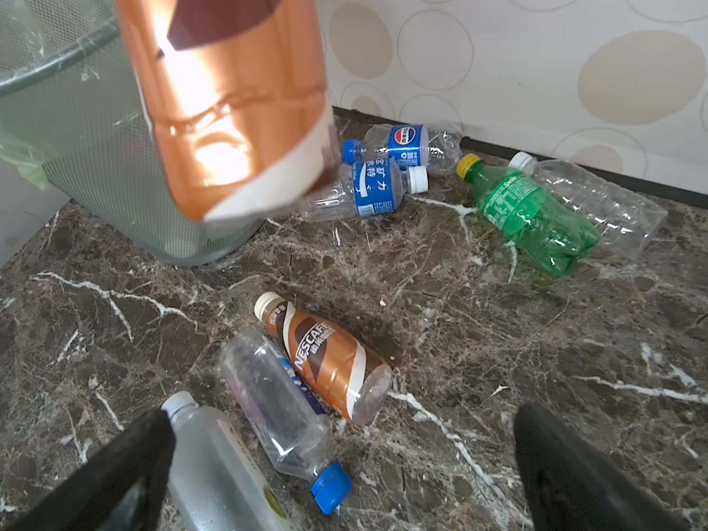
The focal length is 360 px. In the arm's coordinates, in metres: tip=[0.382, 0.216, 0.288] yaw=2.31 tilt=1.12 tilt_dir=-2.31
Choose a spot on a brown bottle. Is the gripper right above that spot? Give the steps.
Brown bottle: pixel (342, 368)
Where the gripper would land: (403, 480)
Error right in the picture ≈ -0.041 m
Error up in the picture ≈ 0.072 m
Picture right, in the arm's axes = (cos(yaw), sin(yaw)) = (cos(2.31), sin(2.31)) = (-0.674, 0.739)
Picture up, in the arm's axes = (-sin(yaw), cos(yaw)) = (-0.739, -0.674)
Move = error right × picture right + error up × picture up = -0.041 × (-0.674, 0.739) + 0.072 × (-0.739, -0.674) = (-0.026, -0.079) m
Target = tip + move = (0.382, 0.216) + (-0.026, -0.079) = (0.356, 0.137) m
Distance to move = √((-0.026)² + (-0.079)²) = 0.083 m
Lined up (within 0.02 m)? 0.083 ≥ 0.02, so no
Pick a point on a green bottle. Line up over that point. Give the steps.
Green bottle: pixel (547, 231)
Where the gripper would land: (403, 480)
Error right in the picture ≈ 0.164 m
Error up in the picture ≈ 0.183 m
Picture right, in the arm's axes = (cos(yaw), sin(yaw)) = (cos(2.31), sin(2.31)) = (-0.674, 0.739)
Picture up, in the arm's axes = (-sin(yaw), cos(yaw)) = (-0.739, -0.674)
Move = error right × picture right + error up × picture up = 0.164 × (-0.674, 0.739) + 0.183 × (-0.739, -0.674) = (-0.246, -0.002) m
Target = tip + move = (0.382, 0.216) + (-0.246, -0.002) = (0.136, 0.214) m
Distance to move = √((-0.246)² + (-0.002)²) = 0.246 m
Lined up to begin with (within 0.02 m)? 0.246 ≥ 0.02, so no
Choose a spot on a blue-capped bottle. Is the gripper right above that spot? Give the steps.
Blue-capped bottle: pixel (416, 145)
Where the gripper would land: (403, 480)
Error right in the picture ≈ 0.055 m
Error up in the picture ≈ 0.318 m
Picture right, in the arm's axes = (cos(yaw), sin(yaw)) = (cos(2.31), sin(2.31)) = (-0.674, 0.739)
Picture up, in the arm's axes = (-sin(yaw), cos(yaw)) = (-0.739, -0.674)
Move = error right × picture right + error up × picture up = 0.055 × (-0.674, 0.739) + 0.318 × (-0.739, -0.674) = (-0.272, -0.174) m
Target = tip + move = (0.382, 0.216) + (-0.272, -0.174) = (0.110, 0.042) m
Distance to move = √((-0.272)² + (-0.174)²) = 0.323 m
Lined up (within 0.02 m)? 0.323 ≥ 0.02, so no
